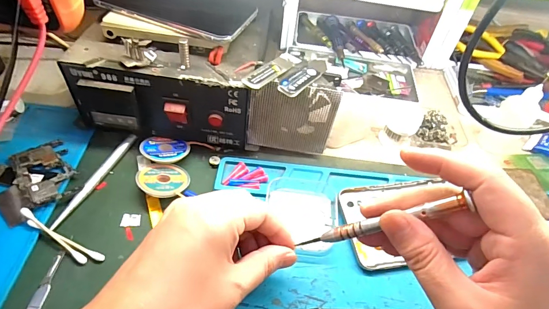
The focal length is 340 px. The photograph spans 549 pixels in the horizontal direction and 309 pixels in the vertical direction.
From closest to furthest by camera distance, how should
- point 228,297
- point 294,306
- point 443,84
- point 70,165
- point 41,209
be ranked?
1. point 228,297
2. point 294,306
3. point 41,209
4. point 70,165
5. point 443,84

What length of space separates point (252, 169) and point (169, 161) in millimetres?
79

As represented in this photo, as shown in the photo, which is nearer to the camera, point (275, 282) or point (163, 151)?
point (275, 282)

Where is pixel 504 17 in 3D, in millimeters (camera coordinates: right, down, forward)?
(362, -215, 531)

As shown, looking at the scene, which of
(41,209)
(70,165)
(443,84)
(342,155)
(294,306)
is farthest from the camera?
(443,84)

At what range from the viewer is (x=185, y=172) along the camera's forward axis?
32.1 centimetres

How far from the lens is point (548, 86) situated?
0.461m

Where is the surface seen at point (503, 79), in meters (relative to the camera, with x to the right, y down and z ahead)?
(0.319, -0.105, 0.469)

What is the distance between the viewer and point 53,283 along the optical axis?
250mm

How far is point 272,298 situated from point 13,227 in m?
0.215

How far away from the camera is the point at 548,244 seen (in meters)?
0.150

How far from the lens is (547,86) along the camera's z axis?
463 millimetres

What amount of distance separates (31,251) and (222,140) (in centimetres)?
18.0

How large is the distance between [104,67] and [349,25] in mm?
382

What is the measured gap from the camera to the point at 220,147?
0.340m

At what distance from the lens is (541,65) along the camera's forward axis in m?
0.449

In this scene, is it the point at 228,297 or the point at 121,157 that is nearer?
the point at 228,297

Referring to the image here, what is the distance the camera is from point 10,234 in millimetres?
268

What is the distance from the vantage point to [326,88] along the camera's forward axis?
0.292 metres

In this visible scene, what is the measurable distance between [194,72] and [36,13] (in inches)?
4.52

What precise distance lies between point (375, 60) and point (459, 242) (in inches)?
13.41

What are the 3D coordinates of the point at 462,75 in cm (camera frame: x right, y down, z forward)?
(12.0, -5.0, 21.5)

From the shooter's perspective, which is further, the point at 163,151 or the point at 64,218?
the point at 163,151
